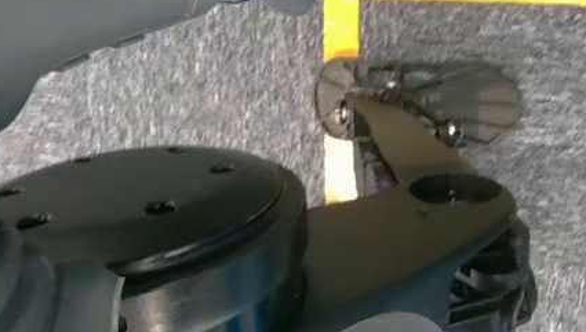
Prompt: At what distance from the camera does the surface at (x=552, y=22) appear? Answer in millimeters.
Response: Somewhere near 441 mm.

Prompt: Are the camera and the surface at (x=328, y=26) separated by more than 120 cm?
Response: No

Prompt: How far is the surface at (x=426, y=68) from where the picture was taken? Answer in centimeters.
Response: 49.1 cm.

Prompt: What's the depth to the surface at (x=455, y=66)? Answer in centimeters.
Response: I'd say 47.8 cm.

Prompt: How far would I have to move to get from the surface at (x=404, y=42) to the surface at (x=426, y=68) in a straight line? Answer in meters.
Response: approx 0.030 m

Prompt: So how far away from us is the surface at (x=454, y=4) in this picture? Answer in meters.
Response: The camera is 0.468 m from the surface at (x=454, y=4).

